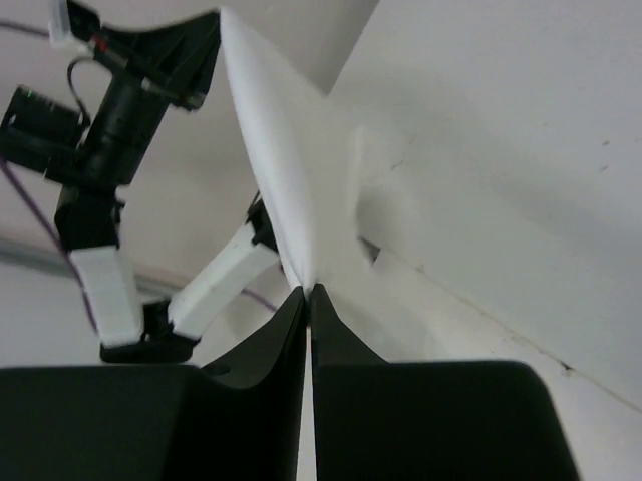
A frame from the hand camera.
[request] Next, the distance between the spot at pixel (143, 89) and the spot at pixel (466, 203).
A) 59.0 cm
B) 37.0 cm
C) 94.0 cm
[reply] B) 37.0 cm
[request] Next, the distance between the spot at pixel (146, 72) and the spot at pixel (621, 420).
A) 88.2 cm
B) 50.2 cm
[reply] B) 50.2 cm
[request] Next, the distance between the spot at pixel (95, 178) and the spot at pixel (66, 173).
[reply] 2.5 cm
